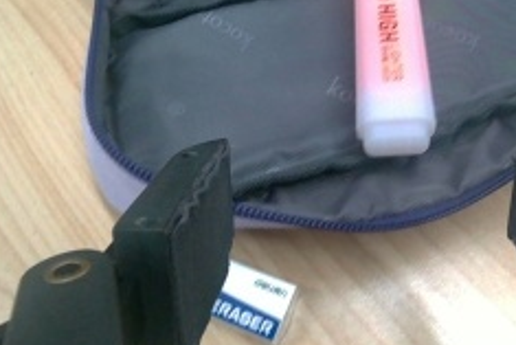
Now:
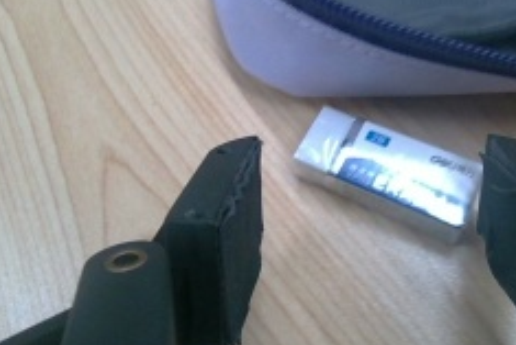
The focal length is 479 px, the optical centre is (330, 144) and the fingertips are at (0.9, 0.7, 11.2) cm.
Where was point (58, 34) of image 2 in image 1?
out of view
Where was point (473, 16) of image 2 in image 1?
[298, 151]
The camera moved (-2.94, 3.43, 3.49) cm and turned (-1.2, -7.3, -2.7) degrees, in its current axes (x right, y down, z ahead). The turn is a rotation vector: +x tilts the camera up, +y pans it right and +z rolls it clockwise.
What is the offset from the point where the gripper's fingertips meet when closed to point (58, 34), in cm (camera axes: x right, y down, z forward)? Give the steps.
Match in image 1: out of view, so can't triangulate
Depth ~ 16.0 cm
Right of the camera = (x - centre x) * depth / focal length = (58 - 330) * 16.0 / 479 = -9.1 cm
Down from the camera = (y - centre y) * depth / focal length = (34 - 144) * 16.0 / 479 = -3.7 cm
From the fingertips = (right, down, depth) - fingertips = (-9.1, -3.7, 16.0) - (0.9, 0.7, 11.2) = (-10.0, -4.4, 4.8) cm
Would closing now pinch that exact spot? no
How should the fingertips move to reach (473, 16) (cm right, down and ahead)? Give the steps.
Match in image 1: (298, 151)
Lens distortion: small
Corrected for the turn = (298, 151) rotated by (1.2, 7.3, 2.7) degrees = (359, 141)
Disparity in y = 141 - 16 = 125 px
Pixels from centre = 141 - 144 = -3 px
Depth = (focal length * move down - pixels from centre * move ahead) / disparity = (479 * 3.43 - (-3) * 3.49) / 125 = (1642.97 - (-10.47)) / 125 = 1653.44 / 125 = 13.2 cm
Right of the camera = (x - centre x) * depth / focal length = (473 - 330) * 13.2 / 479 = 3.9 cm
Down from the camera = (y - centre y) * depth / focal length = (16 - 144) * 13.2 / 479 = -3.5 cm
From the fingertips = (right, down, depth) - fingertips = (3.9, -3.5, 13.2) - (0.9, 0.7, 11.2) = (3.0, -4.2, 2.0) cm
Would closing now pinch that exact spot? no
